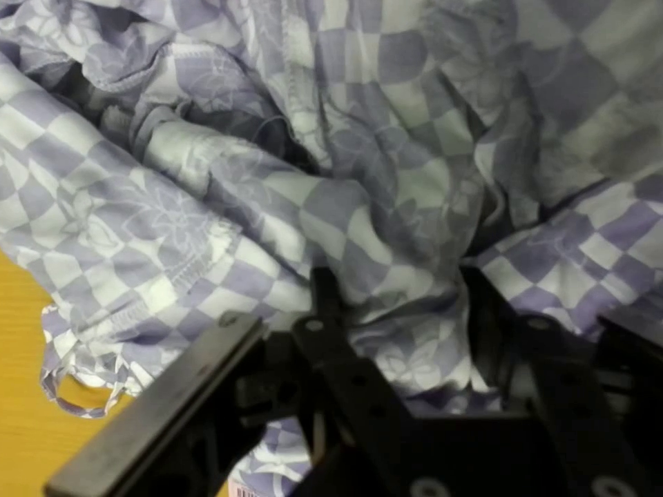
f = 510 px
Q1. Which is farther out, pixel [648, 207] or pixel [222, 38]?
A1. Pixel [222, 38]

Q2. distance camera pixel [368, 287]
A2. About 13.6 cm

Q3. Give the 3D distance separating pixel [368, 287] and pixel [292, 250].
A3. About 2.5 cm

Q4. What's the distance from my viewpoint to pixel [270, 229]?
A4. About 14.5 cm

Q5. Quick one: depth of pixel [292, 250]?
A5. About 14.4 cm

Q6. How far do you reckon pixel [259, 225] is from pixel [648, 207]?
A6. About 10.3 cm

